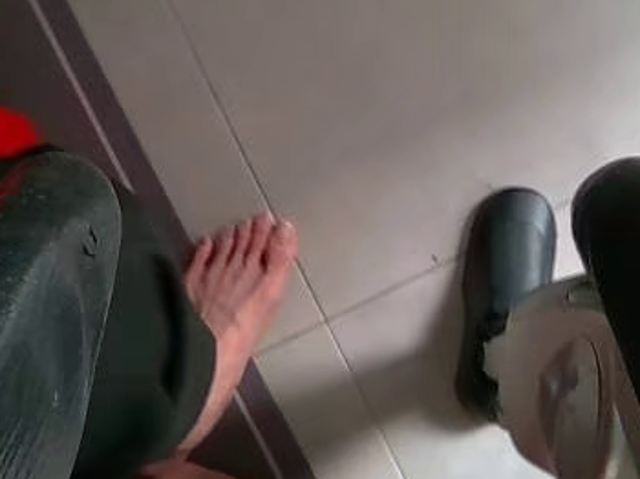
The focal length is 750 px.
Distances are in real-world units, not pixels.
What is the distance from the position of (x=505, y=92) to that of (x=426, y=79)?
0.067m

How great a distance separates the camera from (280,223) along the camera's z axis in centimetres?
64.6

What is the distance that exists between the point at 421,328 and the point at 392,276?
5.1cm

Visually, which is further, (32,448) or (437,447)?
(437,447)

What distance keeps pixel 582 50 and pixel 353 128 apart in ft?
0.670

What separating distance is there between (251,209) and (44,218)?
1.882 ft

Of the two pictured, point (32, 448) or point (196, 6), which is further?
point (196, 6)

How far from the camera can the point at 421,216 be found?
0.646 meters

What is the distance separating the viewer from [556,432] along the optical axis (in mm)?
325

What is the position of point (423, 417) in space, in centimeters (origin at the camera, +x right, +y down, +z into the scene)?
(9.0, 15.2, 66.3)

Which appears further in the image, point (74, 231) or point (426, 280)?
point (426, 280)

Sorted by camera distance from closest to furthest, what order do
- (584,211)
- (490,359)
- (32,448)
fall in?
(32,448) → (584,211) → (490,359)

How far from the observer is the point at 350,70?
0.638 metres

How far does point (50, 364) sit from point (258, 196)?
581mm

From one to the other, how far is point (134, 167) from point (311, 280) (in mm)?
186

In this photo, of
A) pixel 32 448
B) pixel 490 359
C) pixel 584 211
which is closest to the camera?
pixel 32 448

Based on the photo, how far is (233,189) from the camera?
2.143 feet

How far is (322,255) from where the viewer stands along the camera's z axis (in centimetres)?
65.4

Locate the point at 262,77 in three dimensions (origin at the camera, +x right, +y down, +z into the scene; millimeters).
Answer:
(-50, -143, 645)

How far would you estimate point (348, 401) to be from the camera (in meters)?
0.667

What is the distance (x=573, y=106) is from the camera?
626 millimetres

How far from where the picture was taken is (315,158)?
25.52 inches

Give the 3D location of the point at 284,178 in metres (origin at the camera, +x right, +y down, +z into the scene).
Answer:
(-0.030, -0.055, 0.651)
